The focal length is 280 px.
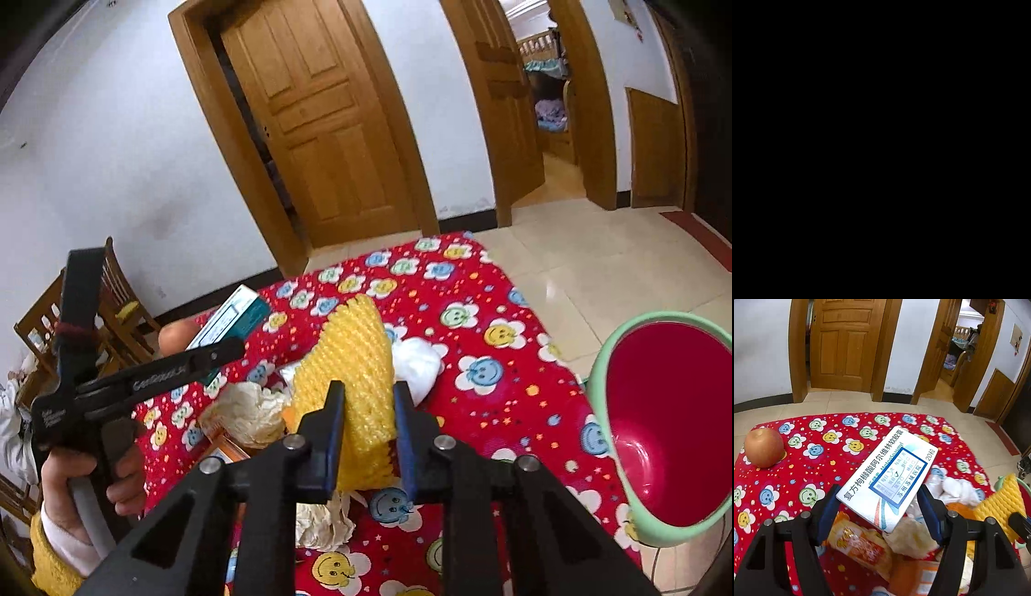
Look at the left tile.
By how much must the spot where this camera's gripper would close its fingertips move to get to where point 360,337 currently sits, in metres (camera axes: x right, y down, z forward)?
(-0.004, -0.028, 0.003)

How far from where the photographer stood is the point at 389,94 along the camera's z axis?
3.342 feet

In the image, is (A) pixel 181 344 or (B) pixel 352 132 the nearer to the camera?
(A) pixel 181 344

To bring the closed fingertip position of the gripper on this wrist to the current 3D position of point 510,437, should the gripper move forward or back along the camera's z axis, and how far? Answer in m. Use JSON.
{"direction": "forward", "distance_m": 0.028}

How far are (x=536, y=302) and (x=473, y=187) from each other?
2.382ft

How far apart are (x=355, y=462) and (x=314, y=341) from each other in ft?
0.684

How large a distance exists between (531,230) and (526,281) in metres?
0.475

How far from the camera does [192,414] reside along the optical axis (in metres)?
0.272

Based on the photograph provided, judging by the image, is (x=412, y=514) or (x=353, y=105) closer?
(x=412, y=514)

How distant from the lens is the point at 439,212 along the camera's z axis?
1.427 meters

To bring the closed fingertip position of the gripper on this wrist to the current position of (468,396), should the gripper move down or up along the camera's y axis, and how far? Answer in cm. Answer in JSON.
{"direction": "down", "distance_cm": 2.1}

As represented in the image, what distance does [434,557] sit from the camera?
116 mm

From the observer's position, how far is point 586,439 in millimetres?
131

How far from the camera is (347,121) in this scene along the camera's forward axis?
131.0 centimetres

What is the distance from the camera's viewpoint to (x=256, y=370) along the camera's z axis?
0.296 metres

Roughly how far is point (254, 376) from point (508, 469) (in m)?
0.280

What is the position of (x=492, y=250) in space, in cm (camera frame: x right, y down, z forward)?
(64.2, -34.8, 130.2)

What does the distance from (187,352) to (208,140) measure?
1.580 m

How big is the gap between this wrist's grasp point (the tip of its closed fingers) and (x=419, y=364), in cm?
7.9

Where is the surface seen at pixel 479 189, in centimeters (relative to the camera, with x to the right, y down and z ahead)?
(61.4, -69.5, 131.8)

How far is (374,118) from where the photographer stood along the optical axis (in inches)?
49.57

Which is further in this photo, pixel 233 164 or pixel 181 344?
pixel 233 164

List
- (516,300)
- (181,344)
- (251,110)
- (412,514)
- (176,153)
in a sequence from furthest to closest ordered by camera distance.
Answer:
(251,110)
(176,153)
(181,344)
(516,300)
(412,514)

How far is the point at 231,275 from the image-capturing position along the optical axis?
5.619ft

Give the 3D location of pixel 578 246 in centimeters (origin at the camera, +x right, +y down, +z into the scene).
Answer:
(109.1, -37.2, 110.9)

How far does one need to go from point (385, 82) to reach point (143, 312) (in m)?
1.929

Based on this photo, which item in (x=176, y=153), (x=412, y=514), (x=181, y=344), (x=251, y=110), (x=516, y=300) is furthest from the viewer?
(x=251, y=110)
